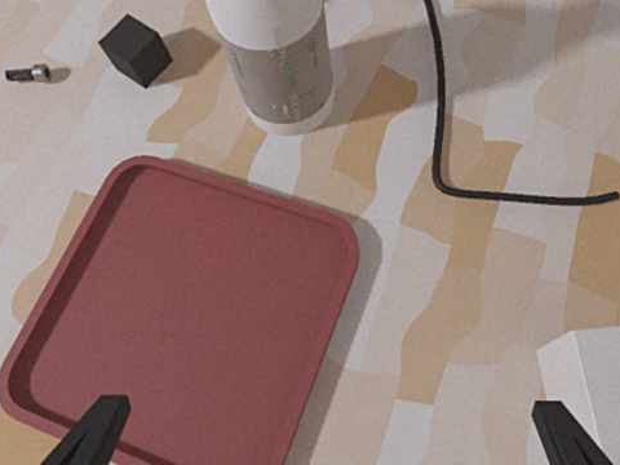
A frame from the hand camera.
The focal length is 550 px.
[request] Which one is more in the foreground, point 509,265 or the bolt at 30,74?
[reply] point 509,265
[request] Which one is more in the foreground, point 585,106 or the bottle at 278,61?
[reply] the bottle at 278,61
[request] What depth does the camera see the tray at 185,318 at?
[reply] about 32.2 cm
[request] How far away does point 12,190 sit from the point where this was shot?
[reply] about 36.8 cm
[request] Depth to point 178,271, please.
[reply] about 33.3 cm
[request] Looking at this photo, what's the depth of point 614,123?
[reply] about 33.9 cm
